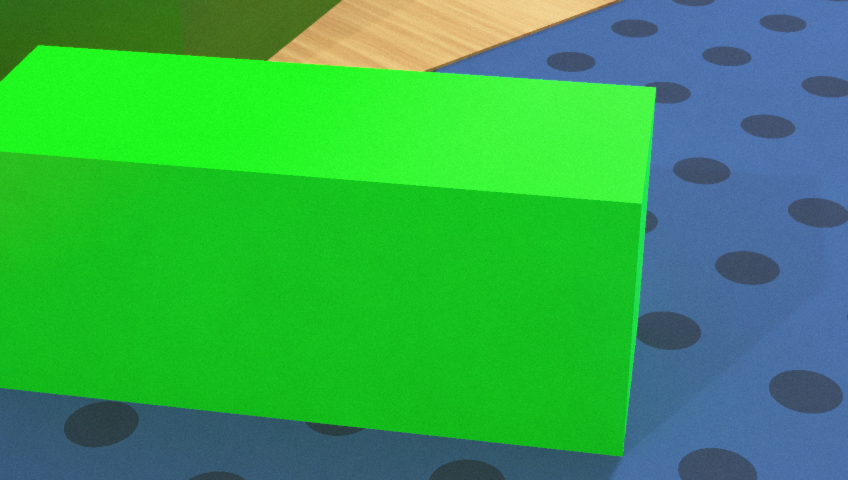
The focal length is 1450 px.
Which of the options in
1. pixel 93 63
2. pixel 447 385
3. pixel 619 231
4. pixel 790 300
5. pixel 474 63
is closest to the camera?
pixel 619 231

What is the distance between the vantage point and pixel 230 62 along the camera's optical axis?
31.4 centimetres

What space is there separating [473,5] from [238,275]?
0.23m

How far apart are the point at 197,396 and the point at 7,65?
176mm

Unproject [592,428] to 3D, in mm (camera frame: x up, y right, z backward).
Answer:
(-37, 33, -287)

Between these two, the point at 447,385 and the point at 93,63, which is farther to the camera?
the point at 93,63

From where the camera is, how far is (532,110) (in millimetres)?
292

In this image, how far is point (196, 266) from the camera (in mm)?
285

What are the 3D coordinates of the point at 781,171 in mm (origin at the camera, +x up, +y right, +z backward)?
(18, 96, -390)

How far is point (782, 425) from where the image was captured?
0.30m

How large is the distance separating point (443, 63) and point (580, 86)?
0.503 feet

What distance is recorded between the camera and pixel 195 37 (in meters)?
0.41

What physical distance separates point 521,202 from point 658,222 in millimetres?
112

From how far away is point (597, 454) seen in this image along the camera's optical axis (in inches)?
11.42

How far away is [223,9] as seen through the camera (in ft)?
1.39

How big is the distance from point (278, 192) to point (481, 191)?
0.127 ft

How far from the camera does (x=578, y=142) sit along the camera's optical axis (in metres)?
0.28

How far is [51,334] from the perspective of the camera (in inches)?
11.85

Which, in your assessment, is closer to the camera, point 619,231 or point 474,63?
point 619,231

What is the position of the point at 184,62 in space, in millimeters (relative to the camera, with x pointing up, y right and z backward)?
(39, -52, -315)

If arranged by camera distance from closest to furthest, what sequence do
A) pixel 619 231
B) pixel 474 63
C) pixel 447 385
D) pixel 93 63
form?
pixel 619 231, pixel 447 385, pixel 93 63, pixel 474 63

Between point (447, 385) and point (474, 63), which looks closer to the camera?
point (447, 385)

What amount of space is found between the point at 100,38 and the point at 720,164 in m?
0.18
